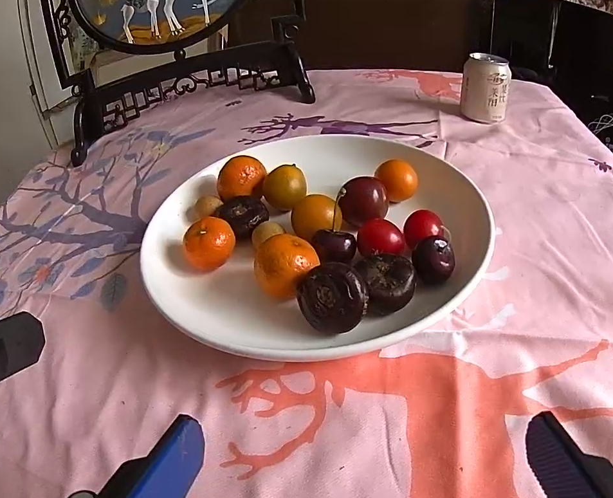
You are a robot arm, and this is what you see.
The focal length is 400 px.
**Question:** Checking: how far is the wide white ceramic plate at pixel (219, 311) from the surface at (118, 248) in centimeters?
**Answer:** 15.0 centimetres

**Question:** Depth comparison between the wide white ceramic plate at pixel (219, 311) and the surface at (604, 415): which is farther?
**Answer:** the wide white ceramic plate at pixel (219, 311)

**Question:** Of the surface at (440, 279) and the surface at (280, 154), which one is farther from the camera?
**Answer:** the surface at (280, 154)

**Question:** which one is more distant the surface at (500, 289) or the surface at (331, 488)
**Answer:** the surface at (500, 289)

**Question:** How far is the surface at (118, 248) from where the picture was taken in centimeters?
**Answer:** 33.5 centimetres

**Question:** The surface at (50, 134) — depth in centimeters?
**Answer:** 130.6 centimetres

